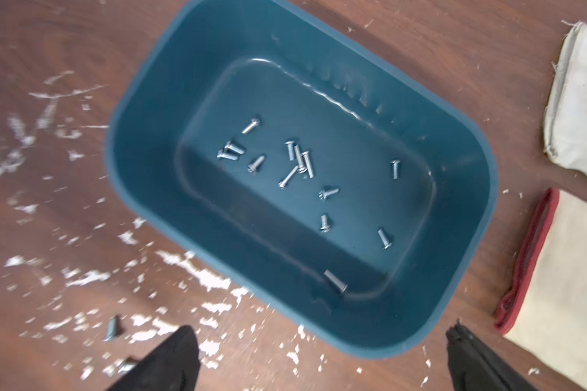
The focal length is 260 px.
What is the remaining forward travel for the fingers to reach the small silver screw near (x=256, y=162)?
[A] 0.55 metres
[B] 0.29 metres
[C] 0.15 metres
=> C
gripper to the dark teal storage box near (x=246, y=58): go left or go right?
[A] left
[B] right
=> A
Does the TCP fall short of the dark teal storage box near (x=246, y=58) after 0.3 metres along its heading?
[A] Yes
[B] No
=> B
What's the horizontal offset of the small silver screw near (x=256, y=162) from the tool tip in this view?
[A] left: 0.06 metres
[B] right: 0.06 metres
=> A
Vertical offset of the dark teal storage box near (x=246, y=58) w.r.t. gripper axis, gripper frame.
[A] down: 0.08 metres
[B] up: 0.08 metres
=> B
